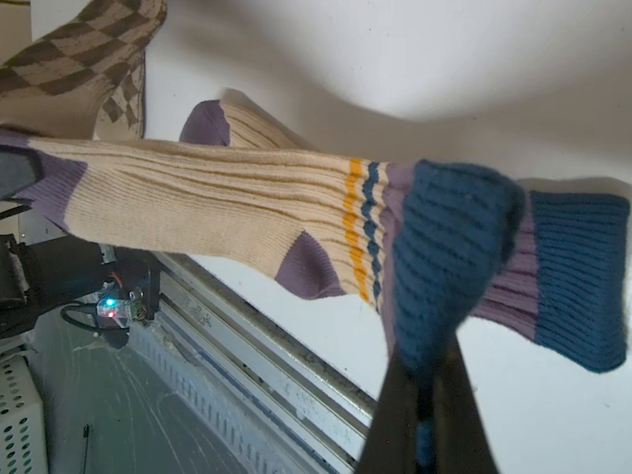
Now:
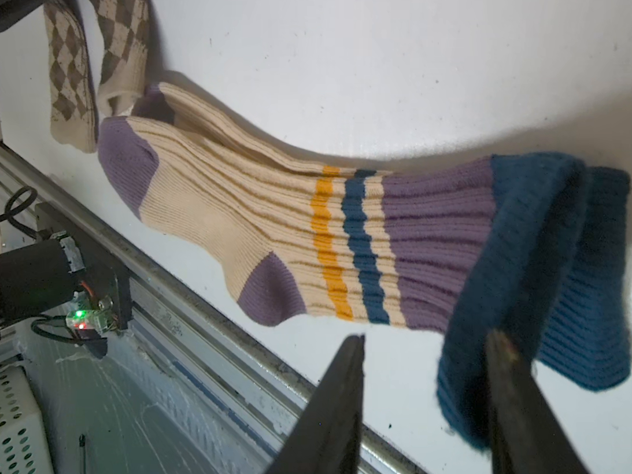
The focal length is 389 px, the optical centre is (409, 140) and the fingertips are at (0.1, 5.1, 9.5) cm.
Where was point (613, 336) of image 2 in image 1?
[614, 327]
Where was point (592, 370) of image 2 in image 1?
[597, 354]
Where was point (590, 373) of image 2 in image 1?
[595, 357]
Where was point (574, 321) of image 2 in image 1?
[583, 315]
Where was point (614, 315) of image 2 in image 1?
[615, 311]
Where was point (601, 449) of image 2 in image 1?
[594, 424]
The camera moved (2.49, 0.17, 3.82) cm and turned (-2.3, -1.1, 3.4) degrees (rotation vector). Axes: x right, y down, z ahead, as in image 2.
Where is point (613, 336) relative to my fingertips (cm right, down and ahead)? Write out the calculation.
In image 1: (614, 327)
Lens distortion: small, but non-square pixels can throw off triangulation
Estimated depth ≈ 13.0 cm
Right of the camera ≈ 6.8 cm
Down from the camera ≈ 6.1 cm
Offset = (right, down, depth) − fingertips = (6.8, 6.1, 13.0) − (0.1, 5.1, 9.5) = (6.7, 1.0, 3.5) cm
Is that point where the fingertips would close? no
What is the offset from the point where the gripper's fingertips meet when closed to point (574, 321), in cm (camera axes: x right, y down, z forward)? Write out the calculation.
In image 1: (583, 315)
Lens distortion: small, but non-square pixels can throw off triangulation
Estimated depth ≈ 13.2 cm
Right of the camera ≈ 5.6 cm
Down from the camera ≈ 5.7 cm
Offset = (right, down, depth) − fingertips = (5.6, 5.7, 13.2) − (0.1, 5.1, 9.5) = (5.5, 0.6, 3.7) cm
Is that point where the fingertips would close? no
